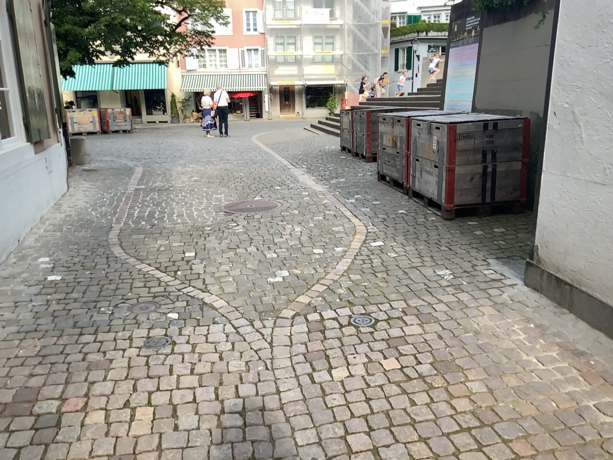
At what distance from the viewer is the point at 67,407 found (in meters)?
2.26

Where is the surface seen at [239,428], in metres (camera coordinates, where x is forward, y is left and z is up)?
(2.13, 0.26, -0.83)

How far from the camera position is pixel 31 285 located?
11.7 feet

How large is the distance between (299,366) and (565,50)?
2347mm

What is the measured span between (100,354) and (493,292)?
2.40 m

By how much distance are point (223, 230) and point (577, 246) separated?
10.2 feet

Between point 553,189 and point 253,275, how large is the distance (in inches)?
82.9

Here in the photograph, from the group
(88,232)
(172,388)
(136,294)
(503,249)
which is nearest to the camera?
(172,388)

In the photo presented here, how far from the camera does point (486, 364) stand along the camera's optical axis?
8.24ft

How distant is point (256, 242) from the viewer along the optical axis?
457 cm

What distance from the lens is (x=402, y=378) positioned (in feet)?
7.99

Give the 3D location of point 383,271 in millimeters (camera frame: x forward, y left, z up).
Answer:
(3803, -612, -303)

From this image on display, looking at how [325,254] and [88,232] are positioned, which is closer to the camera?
[325,254]

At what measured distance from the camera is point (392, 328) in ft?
9.57

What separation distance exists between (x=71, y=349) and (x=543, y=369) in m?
2.41

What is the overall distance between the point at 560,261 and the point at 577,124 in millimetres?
795

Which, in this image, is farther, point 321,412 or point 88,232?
point 88,232

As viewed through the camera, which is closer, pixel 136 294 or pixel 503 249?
pixel 136 294

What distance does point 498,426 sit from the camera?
2.07m

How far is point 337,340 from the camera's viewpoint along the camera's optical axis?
283 centimetres

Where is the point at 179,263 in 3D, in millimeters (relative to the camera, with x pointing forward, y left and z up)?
(4062, 973, -266)

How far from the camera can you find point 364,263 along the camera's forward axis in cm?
399

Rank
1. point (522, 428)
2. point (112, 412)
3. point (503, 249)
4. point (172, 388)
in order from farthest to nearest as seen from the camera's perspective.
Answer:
point (503, 249)
point (172, 388)
point (112, 412)
point (522, 428)
